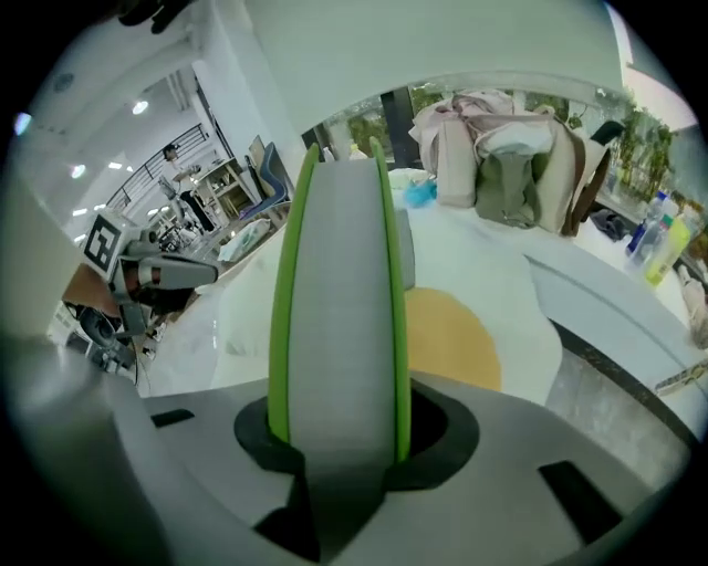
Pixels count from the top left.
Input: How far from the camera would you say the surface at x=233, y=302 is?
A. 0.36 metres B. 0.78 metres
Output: A. 0.36 metres
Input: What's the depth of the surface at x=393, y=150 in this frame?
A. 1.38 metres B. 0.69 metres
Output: B. 0.69 metres
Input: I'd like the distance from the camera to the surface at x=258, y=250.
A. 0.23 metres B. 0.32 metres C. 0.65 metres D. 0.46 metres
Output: D. 0.46 metres
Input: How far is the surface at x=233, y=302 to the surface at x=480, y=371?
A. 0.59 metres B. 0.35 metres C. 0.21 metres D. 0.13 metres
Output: A. 0.59 metres
